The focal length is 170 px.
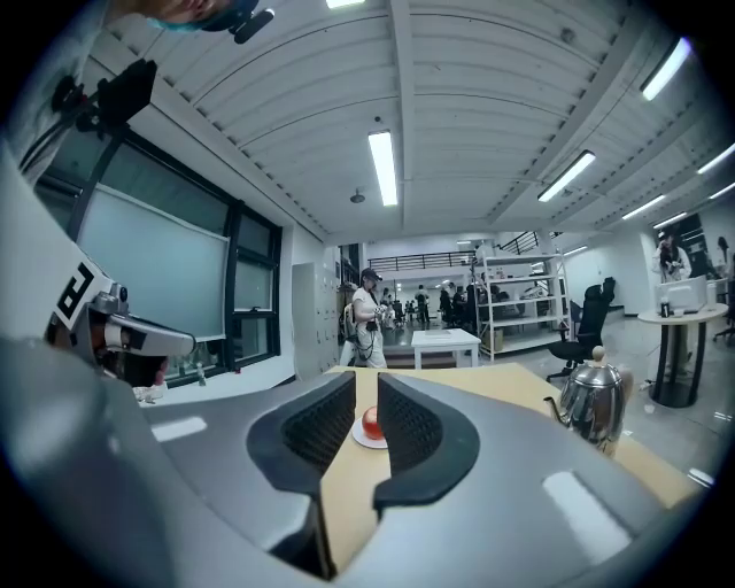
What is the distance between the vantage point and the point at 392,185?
1.839 metres

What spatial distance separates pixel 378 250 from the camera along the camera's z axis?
5241mm

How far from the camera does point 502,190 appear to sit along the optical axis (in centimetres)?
220.8

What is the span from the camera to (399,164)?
189.5cm

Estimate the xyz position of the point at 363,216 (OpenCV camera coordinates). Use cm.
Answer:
(-8.8, -136.2, 317.4)

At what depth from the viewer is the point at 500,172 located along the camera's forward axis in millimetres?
1842

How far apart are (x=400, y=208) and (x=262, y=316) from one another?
2885 mm

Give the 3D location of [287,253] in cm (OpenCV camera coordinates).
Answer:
(-131.5, -55.7, 264.5)

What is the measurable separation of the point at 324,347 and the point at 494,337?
9.458 feet

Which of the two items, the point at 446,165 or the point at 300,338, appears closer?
the point at 446,165

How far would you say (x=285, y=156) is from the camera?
1625 millimetres

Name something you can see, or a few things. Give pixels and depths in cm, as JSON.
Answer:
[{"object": "apple", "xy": [371, 423], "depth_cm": 33.4}]

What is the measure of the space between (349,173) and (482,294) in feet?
10.603

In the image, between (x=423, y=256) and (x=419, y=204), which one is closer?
(x=419, y=204)

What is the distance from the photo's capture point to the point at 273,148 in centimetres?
147.6

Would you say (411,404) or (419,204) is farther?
(419,204)

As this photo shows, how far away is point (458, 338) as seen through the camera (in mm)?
1459

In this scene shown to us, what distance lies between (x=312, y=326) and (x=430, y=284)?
11.607ft
